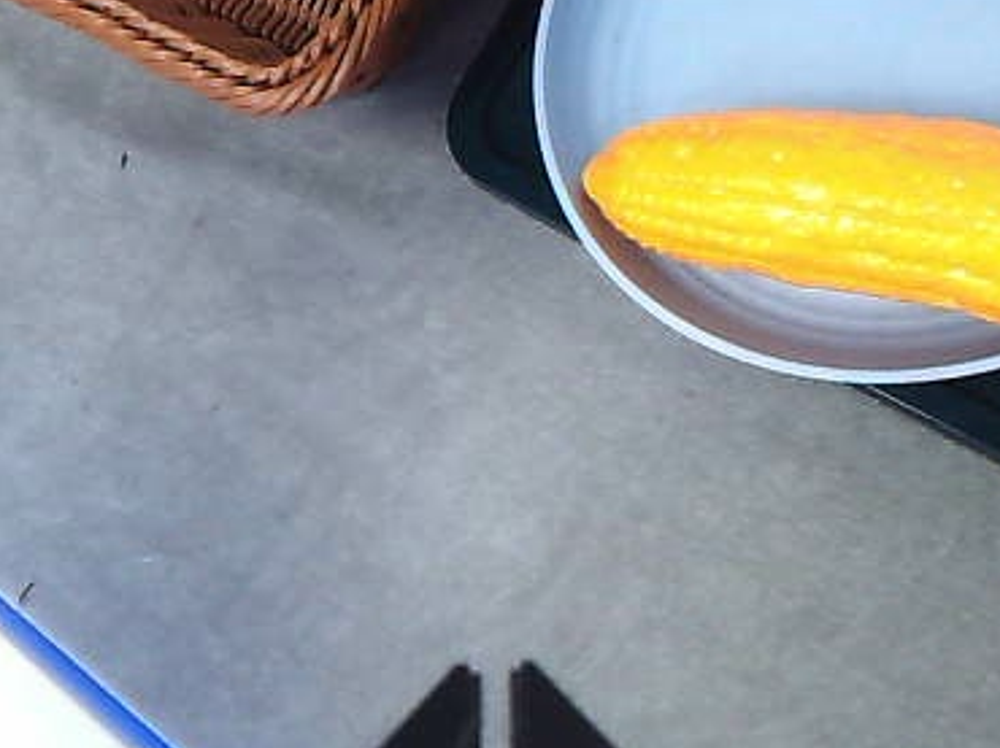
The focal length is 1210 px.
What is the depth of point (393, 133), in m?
0.41
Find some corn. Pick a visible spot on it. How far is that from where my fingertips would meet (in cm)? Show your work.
Where the fingertips would meet: pixel (498, 699), depth ≈ 12.3 cm
Corn: pixel (982, 220), depth ≈ 28.0 cm
Ahead = object depth - fingertip depth = 28.0 - 12.3 = 15.7 cm
Right of the fingertips ≈ 11.2 cm
Down from the fingertips ≈ -7.2 cm
Straight-line distance = √(ahead² + right² + down²) = √(15.7² + 11.2² + (-7.2)²) = 20.6 cm
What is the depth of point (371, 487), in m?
0.38
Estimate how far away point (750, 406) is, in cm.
34.2
